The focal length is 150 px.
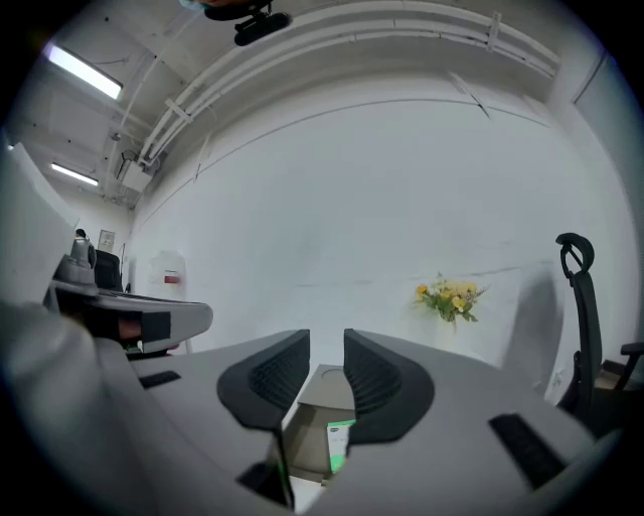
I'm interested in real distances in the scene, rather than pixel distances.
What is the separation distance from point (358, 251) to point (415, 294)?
27.6 centimetres

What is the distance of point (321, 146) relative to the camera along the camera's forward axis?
2.456ft

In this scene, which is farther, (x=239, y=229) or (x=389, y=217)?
(x=239, y=229)

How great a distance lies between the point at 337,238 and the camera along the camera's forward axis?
63.9cm

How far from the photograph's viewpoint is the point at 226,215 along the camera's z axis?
34.70 inches

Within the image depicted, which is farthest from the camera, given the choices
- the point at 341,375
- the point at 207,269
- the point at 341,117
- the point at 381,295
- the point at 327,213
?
the point at 207,269

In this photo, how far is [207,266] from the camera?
0.870 m

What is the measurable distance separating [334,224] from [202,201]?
115.2 centimetres

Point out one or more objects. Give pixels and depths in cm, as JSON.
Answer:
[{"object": "container", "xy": [324, 388], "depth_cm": 30.6}]

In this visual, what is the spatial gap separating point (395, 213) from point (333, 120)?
0.737 metres

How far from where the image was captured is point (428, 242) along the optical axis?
530 mm

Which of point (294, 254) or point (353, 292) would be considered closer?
point (353, 292)

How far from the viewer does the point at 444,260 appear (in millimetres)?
501

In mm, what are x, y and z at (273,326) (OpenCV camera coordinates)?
(-242, 328, 667)

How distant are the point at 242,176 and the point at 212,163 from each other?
57.8 centimetres

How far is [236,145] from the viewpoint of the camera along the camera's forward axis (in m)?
1.015

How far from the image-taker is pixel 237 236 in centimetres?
81.7

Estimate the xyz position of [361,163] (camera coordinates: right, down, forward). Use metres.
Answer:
(0.182, -0.454, 0.663)
